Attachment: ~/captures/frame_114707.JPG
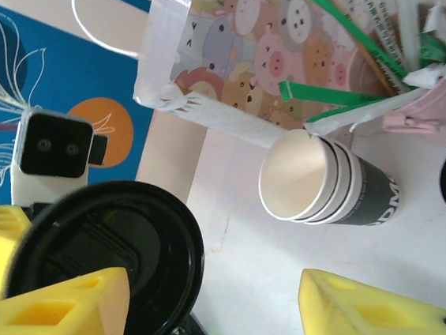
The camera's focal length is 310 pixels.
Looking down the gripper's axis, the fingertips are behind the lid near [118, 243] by 5 cm.
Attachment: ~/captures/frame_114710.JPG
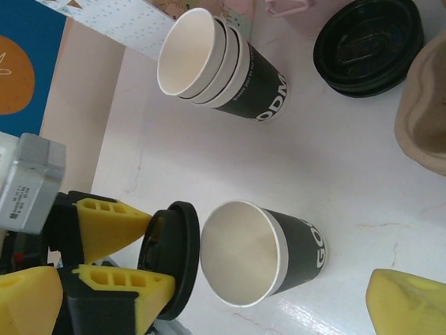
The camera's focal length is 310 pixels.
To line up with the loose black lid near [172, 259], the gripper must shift left.
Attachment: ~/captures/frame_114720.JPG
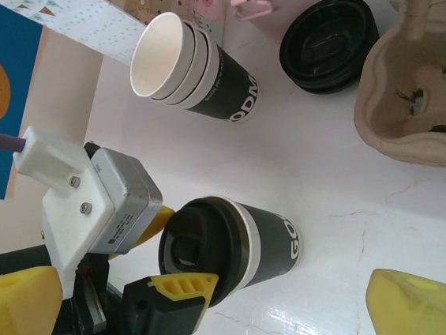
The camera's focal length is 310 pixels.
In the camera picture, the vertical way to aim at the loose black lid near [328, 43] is up.
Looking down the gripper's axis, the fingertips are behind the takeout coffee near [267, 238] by 14 cm.
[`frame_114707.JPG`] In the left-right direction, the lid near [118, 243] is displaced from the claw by 5 cm to the left.
